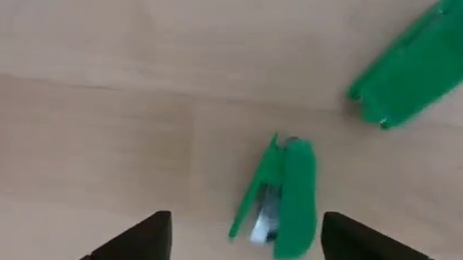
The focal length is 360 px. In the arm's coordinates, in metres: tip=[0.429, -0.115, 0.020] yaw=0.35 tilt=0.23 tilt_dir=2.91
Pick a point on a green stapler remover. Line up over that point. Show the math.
Green stapler remover: at (432, 58)
Spot straight below the gripper: (251, 206)
Gap right in the image ≈ 0.051 m
Gap up in the image ≈ 0.049 m
Image right, in the arm's axes = (cos(yaw), sin(yaw)) = (cos(0.35), sin(0.35)) = (0.939, 0.343)
Image up, in the arm's axes = (-sin(yaw), cos(yaw)) = (-0.343, 0.939)
Move = gap right × image right + gap up × image up = 0.051 × (0.939, 0.343) + 0.049 × (-0.343, 0.939) = (0.031, 0.064) m
Target = tip + move = (0.429, -0.115) + (0.031, 0.064) = (0.460, -0.051) m
Length of the move = √(0.031² + 0.064²) = 0.071 m
Lined up before the move (within 0.02 m)? 0.071 ≥ 0.02, so no
